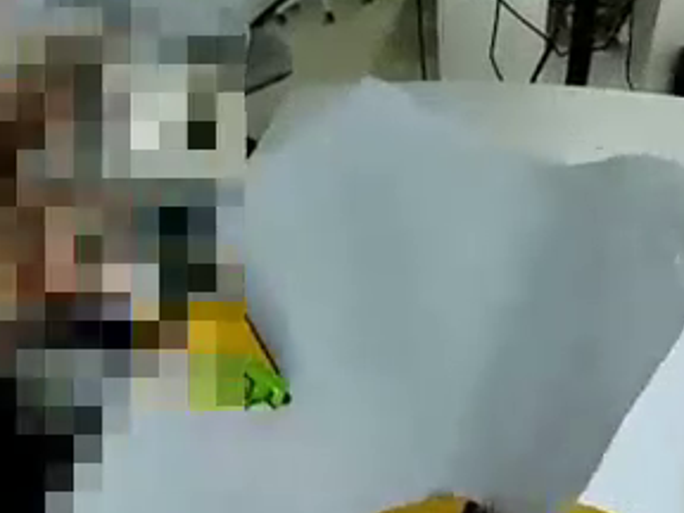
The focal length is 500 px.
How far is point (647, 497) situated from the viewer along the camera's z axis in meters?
0.164

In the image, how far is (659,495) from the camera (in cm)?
16.3

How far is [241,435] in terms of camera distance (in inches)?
8.59

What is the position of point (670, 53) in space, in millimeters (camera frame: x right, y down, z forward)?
(1124, -764, 1405)

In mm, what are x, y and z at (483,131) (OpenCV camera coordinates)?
(104, -96, 361)

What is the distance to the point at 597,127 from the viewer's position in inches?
13.57

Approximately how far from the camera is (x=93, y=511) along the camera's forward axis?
0.214m

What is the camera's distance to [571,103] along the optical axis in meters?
0.373

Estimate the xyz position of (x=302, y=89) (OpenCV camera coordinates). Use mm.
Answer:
(-43, -157, 459)

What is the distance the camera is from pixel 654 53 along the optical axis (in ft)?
4.692

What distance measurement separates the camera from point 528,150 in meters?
0.337

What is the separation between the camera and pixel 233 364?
0.171m
